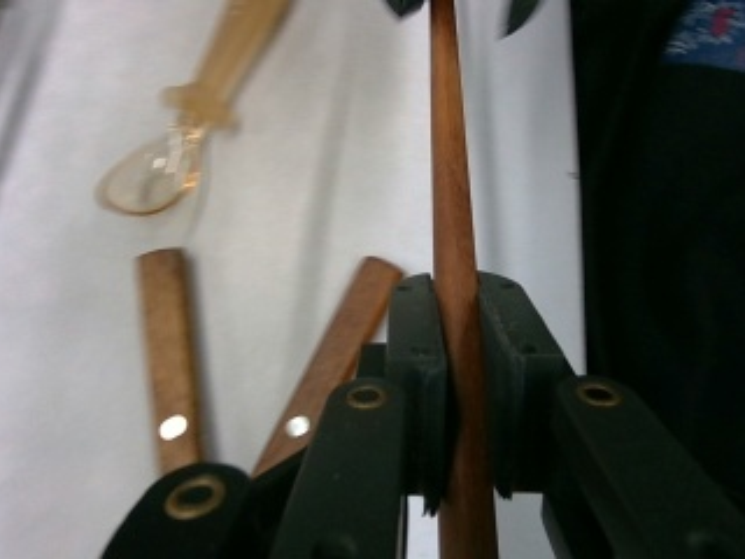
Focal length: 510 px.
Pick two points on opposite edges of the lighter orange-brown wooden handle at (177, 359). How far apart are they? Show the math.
Actual span ~ 1.4 cm
Edges: (148, 362), (195, 358)
Span in pixels = sqrt((195 - 148)**2 + (362 - 358)**2) = 47 px
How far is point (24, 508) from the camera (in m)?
0.156
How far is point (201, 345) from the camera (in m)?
0.173
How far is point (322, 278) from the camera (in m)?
0.182
